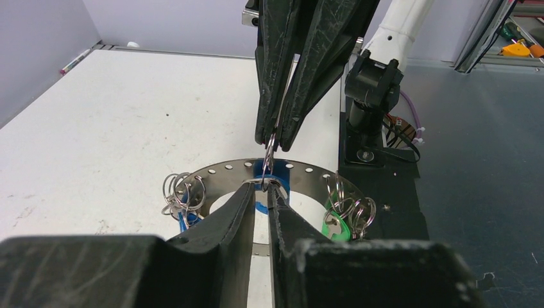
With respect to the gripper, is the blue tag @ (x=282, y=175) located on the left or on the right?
Right.
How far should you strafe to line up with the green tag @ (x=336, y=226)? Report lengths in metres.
0.046 metres right.
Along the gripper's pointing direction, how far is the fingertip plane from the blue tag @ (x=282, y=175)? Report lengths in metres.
Roughly 0.012 metres.
